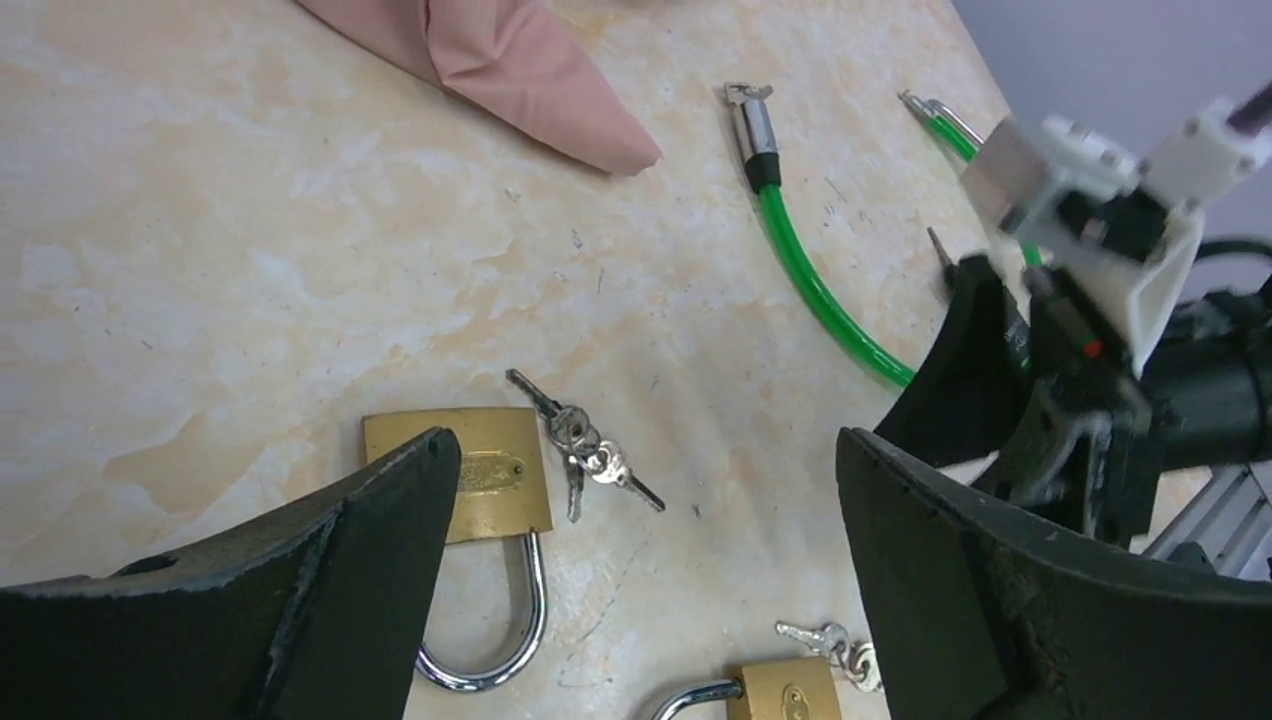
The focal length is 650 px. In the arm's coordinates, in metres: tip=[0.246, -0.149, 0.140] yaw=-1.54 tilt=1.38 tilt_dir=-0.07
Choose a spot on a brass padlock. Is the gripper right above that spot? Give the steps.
Brass padlock: pixel (501, 501)
Spot straight below the gripper: (498, 538)
Gap right in the image ≈ -0.001 m
Gap up in the image ≈ 0.014 m
Image right, in the arm's axes = (cos(yaw), sin(yaw)) = (cos(-1.54), sin(-1.54)) = (0.031, -1.000)
Image up, in the arm's axes = (-sin(yaw), cos(yaw)) = (1.000, 0.031)
Move = gap right * image right + gap up * image up = -0.001 * (0.031, -1.000) + 0.014 * (1.000, 0.031) = (0.014, 0.001) m
Goal = tip + move = (0.246, -0.149) + (0.014, 0.001) = (0.260, -0.148) m
Distance to move = sqrt(0.014^2 + 0.001^2) = 0.014 m
Lined up (within 0.02 m)? 0.014 < 0.02, so yes
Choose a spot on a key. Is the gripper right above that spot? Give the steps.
Key: pixel (606, 465)
Spot straight below the gripper: (498, 538)
Gap right in the image ≈ 0.048 m
Gap up in the image ≈ 0.040 m
Image right, in the arm's axes = (cos(yaw), sin(yaw)) = (cos(-1.54), sin(-1.54)) = (0.031, -1.000)
Image up, in the arm's axes = (-sin(yaw), cos(yaw)) = (1.000, 0.031)
Move = gap right * image right + gap up * image up = 0.048 * (0.031, -1.000) + 0.040 * (1.000, 0.031) = (0.041, -0.047) m
Goal = tip + move = (0.246, -0.149) + (0.041, -0.047) = (0.287, -0.196) m
Distance to move = sqrt(0.041^2 + (-0.047)^2) = 0.062 m
Lined up (within 0.02 m)? 0.062 >= 0.02, so no
